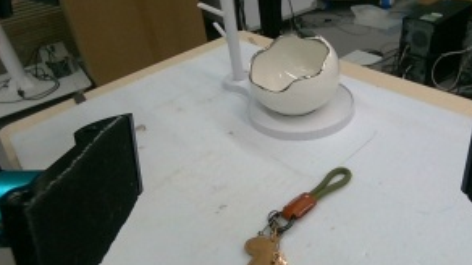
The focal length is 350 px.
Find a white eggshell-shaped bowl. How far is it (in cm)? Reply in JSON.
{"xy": [295, 67], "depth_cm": 55.9}
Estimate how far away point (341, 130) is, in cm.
50.2
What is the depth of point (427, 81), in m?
1.738
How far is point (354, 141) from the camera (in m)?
0.478
